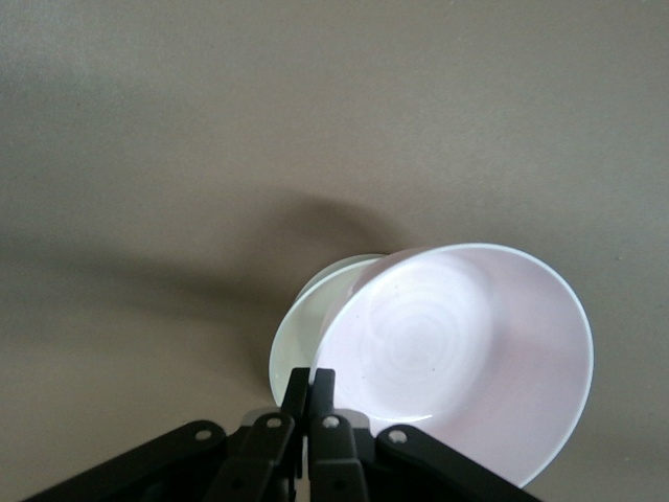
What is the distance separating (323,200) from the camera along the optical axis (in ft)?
0.743

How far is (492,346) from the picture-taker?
200 mm

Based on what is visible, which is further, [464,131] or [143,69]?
[464,131]

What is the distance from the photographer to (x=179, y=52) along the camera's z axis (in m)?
0.197

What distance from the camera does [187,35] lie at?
0.195 metres

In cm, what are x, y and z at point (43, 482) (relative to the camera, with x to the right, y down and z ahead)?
(-18.0, 13.9, 24.7)

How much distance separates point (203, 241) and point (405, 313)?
11.5 centimetres

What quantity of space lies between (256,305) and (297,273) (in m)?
0.031

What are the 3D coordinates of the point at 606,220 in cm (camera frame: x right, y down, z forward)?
(17.2, -2.3, 25.7)

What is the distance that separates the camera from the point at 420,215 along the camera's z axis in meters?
0.238

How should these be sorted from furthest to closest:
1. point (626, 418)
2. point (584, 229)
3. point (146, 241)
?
point (626, 418), point (584, 229), point (146, 241)

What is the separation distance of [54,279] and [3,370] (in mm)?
63

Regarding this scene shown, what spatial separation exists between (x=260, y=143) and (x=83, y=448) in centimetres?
21.3

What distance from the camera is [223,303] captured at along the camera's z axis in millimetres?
233

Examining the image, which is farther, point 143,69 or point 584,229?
point 584,229

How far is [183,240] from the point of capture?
221 mm

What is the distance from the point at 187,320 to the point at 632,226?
0.286m

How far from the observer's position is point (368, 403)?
20.0 centimetres

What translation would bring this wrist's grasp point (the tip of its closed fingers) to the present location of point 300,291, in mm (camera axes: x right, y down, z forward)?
(-11, -42, 70)

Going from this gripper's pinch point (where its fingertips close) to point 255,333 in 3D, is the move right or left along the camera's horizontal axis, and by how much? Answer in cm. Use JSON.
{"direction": "left", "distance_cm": 3.9}

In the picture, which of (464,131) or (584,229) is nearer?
(464,131)

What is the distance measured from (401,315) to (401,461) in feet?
0.325

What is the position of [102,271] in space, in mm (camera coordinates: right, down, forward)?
(-128, 9, 219)

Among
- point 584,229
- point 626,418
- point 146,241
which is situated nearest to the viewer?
point 146,241

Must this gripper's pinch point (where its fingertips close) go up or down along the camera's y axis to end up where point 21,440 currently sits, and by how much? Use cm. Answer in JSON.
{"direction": "down", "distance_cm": 4.7}

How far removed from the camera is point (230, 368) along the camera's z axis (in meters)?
0.245

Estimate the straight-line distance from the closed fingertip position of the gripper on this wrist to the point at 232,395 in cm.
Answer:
10.5
